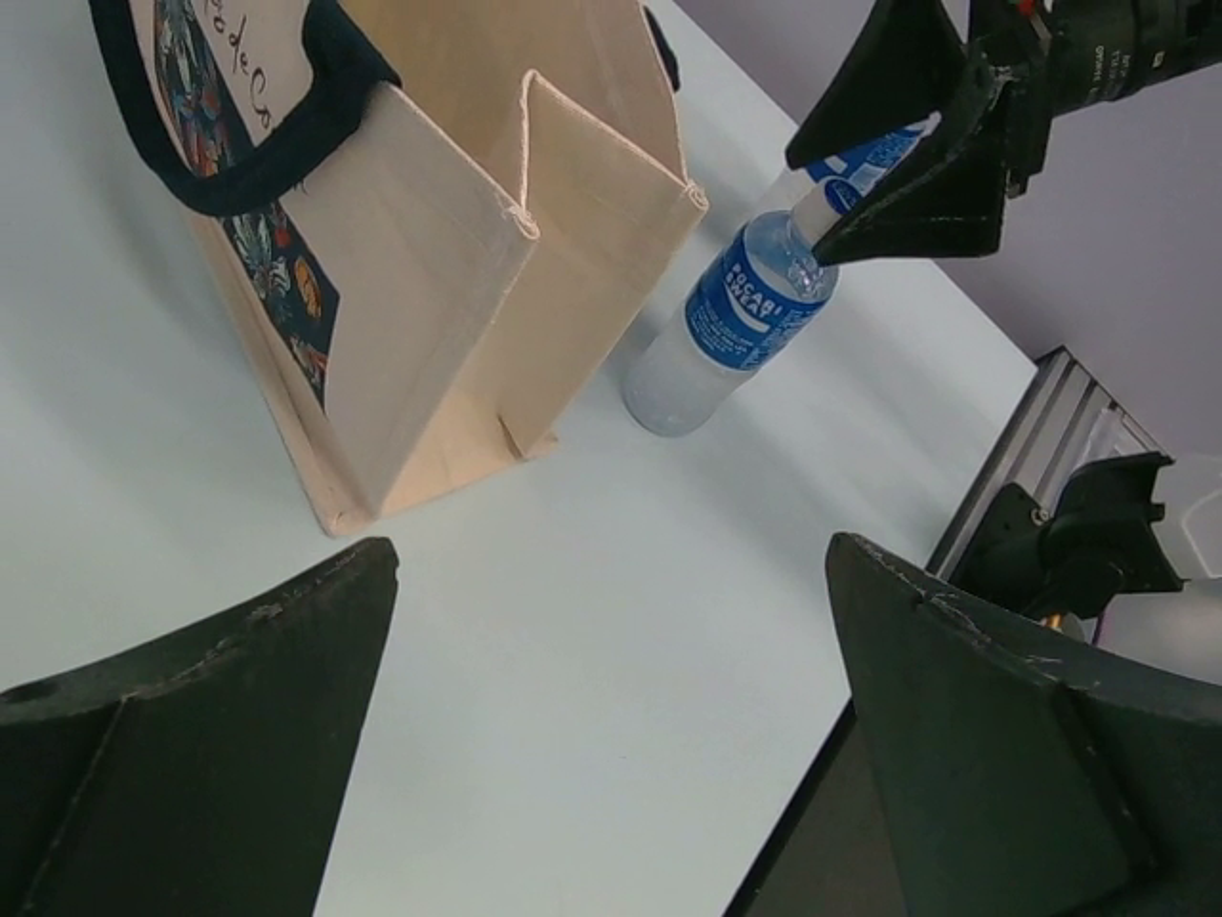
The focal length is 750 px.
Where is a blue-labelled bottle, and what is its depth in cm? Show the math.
Location: (766, 285)
Edges: (736, 236), (823, 307)
Span in the image = √((823 − 736)² + (307 − 236)²) = 112 px
True span ≈ 6.2 cm
Depth = focal length × true span ÷ span in the image = 750 × 6.2 ÷ 112 = 41.5 cm
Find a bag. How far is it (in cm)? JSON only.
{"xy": [443, 211], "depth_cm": 23.1}
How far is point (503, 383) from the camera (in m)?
0.422
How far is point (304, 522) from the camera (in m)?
0.402
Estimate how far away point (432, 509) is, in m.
0.434
